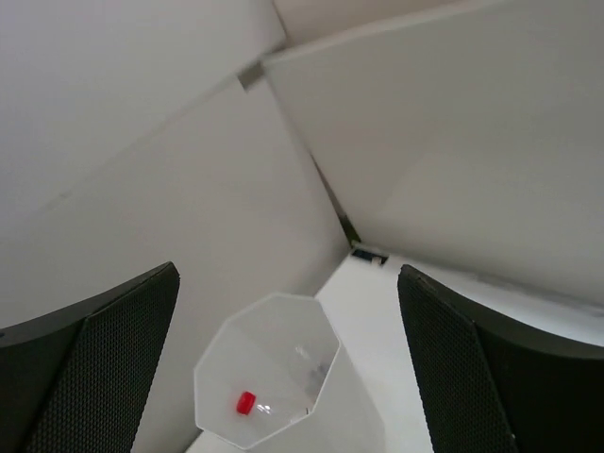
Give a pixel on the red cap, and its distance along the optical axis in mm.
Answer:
[245,404], 551 mm

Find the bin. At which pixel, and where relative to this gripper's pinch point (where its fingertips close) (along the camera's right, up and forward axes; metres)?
(363, 429), offset (0.095, -0.269, 0.381)

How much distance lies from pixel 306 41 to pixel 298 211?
0.374 meters

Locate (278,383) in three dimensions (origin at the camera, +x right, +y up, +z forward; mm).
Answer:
(-39, -255, 621)

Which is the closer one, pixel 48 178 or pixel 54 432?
pixel 54 432

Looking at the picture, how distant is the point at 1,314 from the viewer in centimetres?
55.4

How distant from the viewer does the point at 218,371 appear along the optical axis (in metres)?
0.549

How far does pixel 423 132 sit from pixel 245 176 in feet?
1.206

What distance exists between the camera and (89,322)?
0.090 metres

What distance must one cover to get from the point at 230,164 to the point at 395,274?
1.495ft

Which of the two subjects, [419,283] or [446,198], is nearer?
[419,283]

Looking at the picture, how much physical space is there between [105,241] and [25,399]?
2.057 feet

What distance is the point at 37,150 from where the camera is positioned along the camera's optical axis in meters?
0.531

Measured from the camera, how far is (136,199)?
0.645 meters

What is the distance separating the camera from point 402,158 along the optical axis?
2.221 feet

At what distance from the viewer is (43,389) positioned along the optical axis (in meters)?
0.075

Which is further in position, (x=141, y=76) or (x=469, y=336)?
(x=141, y=76)

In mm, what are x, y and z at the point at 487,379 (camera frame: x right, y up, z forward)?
(40, -32, 79)

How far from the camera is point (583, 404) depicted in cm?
5.4
